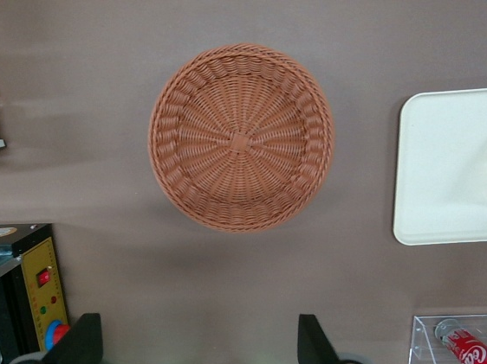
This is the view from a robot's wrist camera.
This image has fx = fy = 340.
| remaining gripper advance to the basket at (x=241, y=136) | 43.3 cm. |
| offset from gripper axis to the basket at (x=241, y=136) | Right by 3.8 cm, up by 11.2 cm. |
